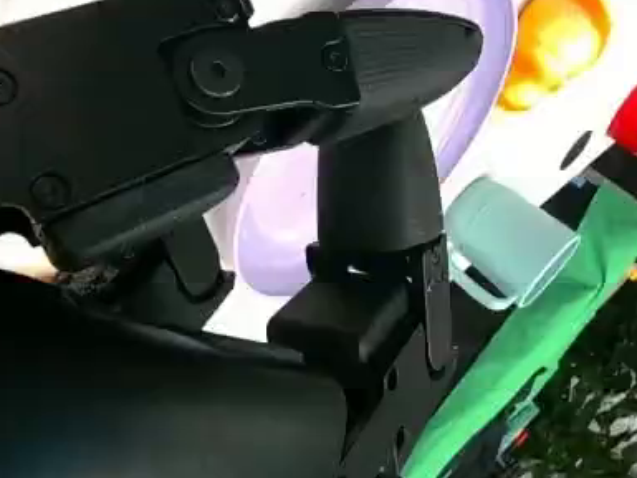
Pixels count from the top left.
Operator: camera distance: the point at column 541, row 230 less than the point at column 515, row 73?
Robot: no
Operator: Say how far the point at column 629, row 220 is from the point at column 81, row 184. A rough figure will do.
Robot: roughly 128 cm
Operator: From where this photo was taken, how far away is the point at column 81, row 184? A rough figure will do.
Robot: roughly 7 cm
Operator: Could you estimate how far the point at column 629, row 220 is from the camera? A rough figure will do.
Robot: roughly 119 cm
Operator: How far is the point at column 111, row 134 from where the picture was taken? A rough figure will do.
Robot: roughly 7 cm
